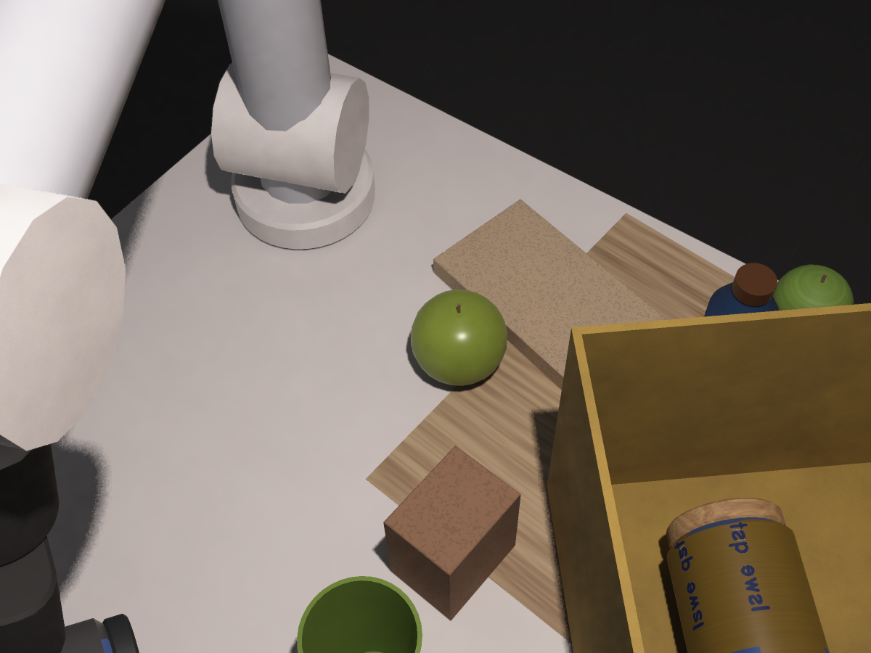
In camera coordinates, the jar at 741,580 has a depth of 67.3 cm.
From the box at 538,284 to the jar at 741,580 it is 32.1 cm.
In camera coordinates, the box at 538,284 has a depth of 89.8 cm.
The distance from the camera to the surface at 131,192 comes out to 209.5 cm.
